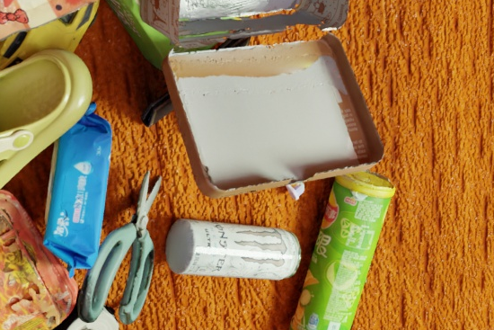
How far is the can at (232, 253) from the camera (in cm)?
89.9
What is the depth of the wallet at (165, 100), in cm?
79.9
